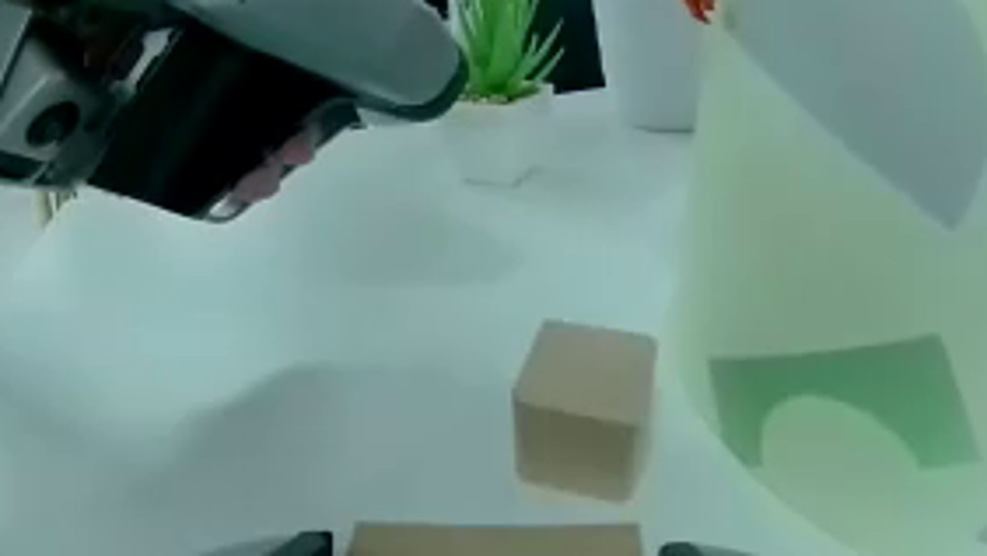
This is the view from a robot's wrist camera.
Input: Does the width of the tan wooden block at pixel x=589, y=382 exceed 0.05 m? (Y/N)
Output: N
